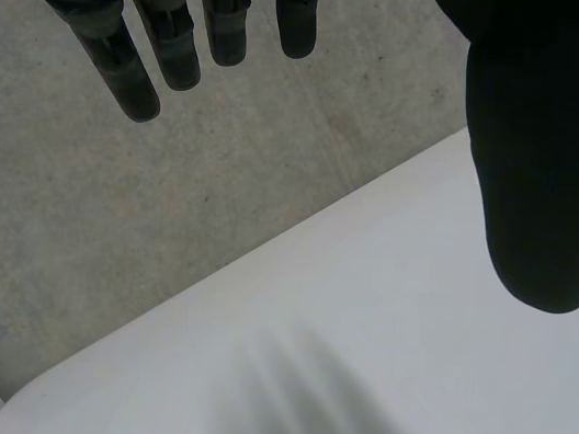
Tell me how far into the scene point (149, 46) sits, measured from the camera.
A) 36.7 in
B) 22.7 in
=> B) 22.7 in
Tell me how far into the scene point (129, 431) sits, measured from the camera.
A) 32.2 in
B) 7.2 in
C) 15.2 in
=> C) 15.2 in
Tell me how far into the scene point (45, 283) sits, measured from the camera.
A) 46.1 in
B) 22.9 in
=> B) 22.9 in
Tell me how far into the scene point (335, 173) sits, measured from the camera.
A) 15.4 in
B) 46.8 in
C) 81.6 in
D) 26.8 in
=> D) 26.8 in
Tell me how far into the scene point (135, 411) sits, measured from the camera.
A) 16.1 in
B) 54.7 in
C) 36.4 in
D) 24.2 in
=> A) 16.1 in
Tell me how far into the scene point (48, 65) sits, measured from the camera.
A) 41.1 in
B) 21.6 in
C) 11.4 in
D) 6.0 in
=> B) 21.6 in
